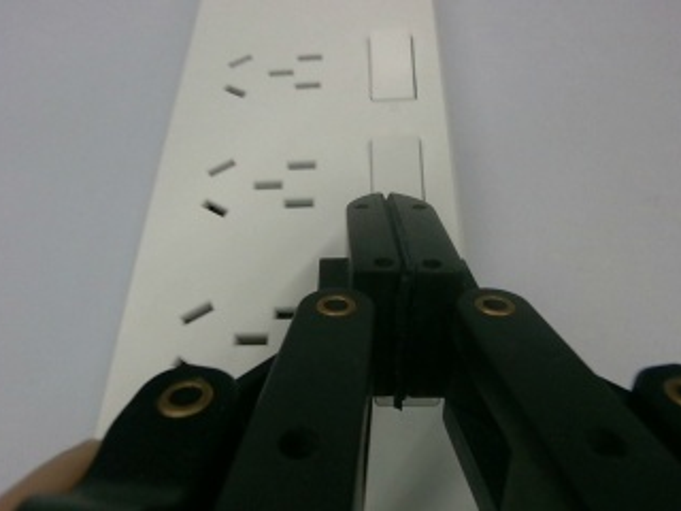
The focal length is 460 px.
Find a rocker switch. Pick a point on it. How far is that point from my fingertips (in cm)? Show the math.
Where the fingertips would meet: at (394, 263), depth: about 11.2 cm
Rocker switch: at (396, 167), depth: about 12.9 cm
Ahead = object depth - fingertip depth = 12.9 - 11.2 = 1.7 cm
Right of the fingertips: about 0.2 cm
Down from the fingertips: about -2.7 cm
Total distance = sqrt(ahead^2 + right^2 + down^2) = sqrt(1.7^2 + 0.2^2 + (-2.7)^2) = 3.2 cm
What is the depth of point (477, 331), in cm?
7.2
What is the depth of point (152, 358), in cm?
11.1
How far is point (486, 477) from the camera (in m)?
0.071
